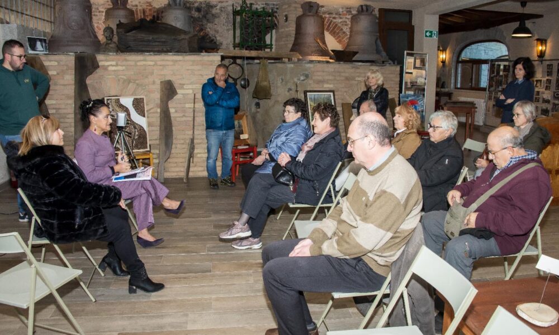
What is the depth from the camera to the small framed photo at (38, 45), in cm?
657.8
